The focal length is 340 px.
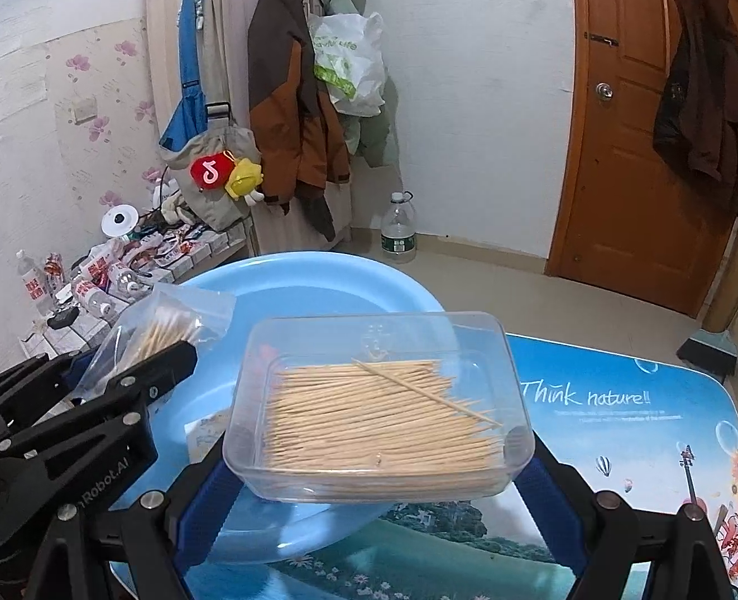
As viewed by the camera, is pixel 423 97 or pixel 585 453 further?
pixel 423 97

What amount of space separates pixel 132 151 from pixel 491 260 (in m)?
1.612

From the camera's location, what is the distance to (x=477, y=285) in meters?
1.431

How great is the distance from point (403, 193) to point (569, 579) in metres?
1.495

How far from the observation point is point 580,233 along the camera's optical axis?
1289 mm

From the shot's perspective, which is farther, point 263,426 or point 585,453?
point 585,453

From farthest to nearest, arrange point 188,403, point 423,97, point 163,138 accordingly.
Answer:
point 423,97
point 163,138
point 188,403

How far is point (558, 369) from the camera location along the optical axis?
29.7cm

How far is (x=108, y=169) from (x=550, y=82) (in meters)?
1.662

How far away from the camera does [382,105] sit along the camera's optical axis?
1.071 metres

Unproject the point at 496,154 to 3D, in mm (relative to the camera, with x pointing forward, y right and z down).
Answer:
(1297, 532, -633)

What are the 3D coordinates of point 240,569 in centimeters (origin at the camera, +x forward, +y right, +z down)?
(15.9, -8.7, 17.2)

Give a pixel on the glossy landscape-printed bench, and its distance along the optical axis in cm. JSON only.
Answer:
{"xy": [629, 451], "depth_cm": 20.7}

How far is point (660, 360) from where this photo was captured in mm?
974

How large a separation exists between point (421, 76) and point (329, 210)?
0.718 metres

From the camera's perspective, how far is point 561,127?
3.616 feet

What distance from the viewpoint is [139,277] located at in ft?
2.571

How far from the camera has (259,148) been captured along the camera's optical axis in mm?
913
